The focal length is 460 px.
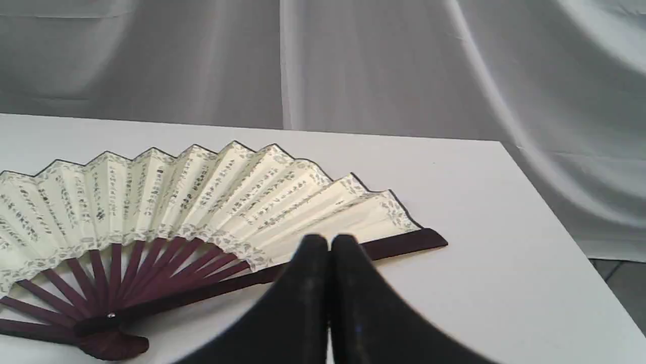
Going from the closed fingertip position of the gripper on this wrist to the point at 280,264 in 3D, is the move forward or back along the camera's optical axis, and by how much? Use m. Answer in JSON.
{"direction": "forward", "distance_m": 0.275}

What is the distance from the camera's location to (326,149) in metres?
0.641

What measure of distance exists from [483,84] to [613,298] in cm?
104.4

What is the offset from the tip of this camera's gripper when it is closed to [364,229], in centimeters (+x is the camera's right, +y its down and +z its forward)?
(3.7, 4.5, 34.8)

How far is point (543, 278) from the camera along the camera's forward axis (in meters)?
0.421

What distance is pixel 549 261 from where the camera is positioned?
0.444 m

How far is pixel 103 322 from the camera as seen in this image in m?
0.318

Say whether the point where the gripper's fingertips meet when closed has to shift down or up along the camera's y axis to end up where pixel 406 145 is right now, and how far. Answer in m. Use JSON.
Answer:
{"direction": "up", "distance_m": 0.044}

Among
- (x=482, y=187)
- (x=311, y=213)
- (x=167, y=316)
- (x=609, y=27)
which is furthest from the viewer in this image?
(x=609, y=27)

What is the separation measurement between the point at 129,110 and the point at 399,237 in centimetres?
124.5

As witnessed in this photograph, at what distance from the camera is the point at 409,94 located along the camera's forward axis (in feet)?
4.529

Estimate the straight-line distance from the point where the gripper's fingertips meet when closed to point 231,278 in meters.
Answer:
0.277

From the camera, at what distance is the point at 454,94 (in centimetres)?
137.9

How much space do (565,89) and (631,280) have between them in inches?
27.29

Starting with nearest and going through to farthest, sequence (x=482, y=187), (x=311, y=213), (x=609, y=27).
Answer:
(x=311, y=213)
(x=482, y=187)
(x=609, y=27)

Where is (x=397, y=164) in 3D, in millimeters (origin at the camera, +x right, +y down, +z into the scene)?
(93, 11, 608)

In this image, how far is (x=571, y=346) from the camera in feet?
1.159

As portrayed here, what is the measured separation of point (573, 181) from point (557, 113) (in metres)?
0.246

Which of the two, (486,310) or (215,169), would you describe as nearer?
(486,310)

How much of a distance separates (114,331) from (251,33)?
44.41 inches

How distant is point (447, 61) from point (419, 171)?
83.7 centimetres

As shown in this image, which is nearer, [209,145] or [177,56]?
[209,145]

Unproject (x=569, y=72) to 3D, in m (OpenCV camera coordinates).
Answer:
(0.708, -0.246, 1.355)

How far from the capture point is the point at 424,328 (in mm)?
72

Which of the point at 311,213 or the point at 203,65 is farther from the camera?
the point at 203,65

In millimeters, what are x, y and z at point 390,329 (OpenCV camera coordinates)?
(10, 27, 71)

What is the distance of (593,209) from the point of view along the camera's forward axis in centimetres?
153.3
